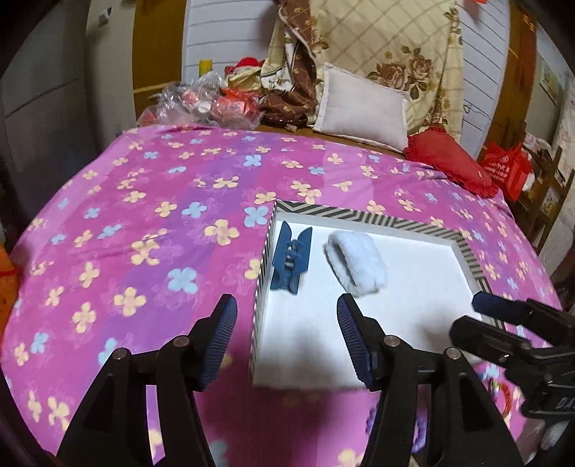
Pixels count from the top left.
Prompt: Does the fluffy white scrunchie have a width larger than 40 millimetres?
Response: Yes.

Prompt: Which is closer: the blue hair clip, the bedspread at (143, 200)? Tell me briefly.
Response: The closer one is the blue hair clip.

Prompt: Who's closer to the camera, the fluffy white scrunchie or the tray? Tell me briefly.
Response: I'd say the fluffy white scrunchie.

